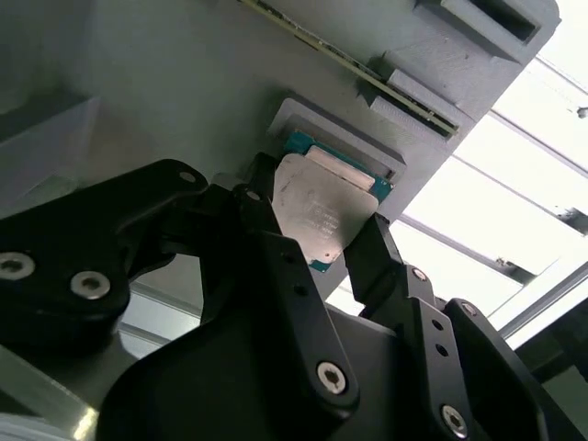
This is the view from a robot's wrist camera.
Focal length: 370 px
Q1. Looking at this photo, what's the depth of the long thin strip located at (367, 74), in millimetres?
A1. approx. 120 millimetres

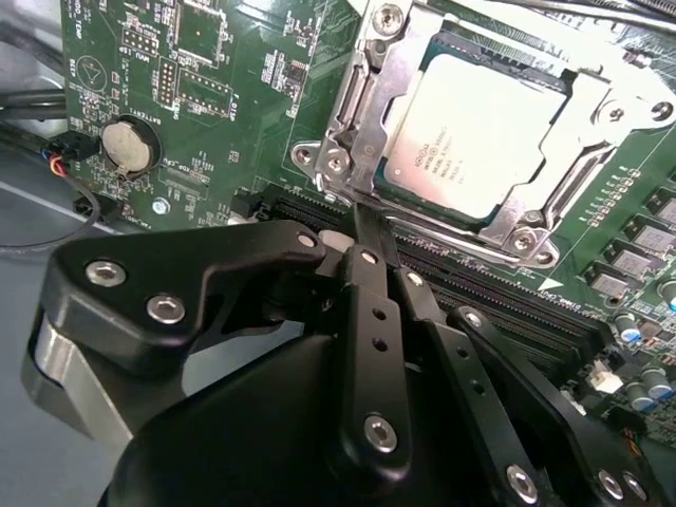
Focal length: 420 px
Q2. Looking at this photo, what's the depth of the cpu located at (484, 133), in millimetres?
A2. approx. 127 millimetres

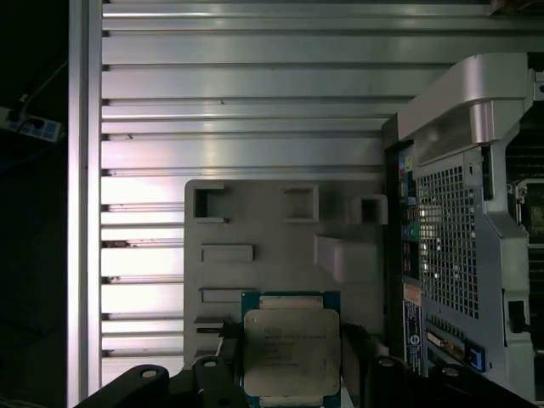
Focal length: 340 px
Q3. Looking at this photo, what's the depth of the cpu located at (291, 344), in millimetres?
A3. approx. 149 millimetres

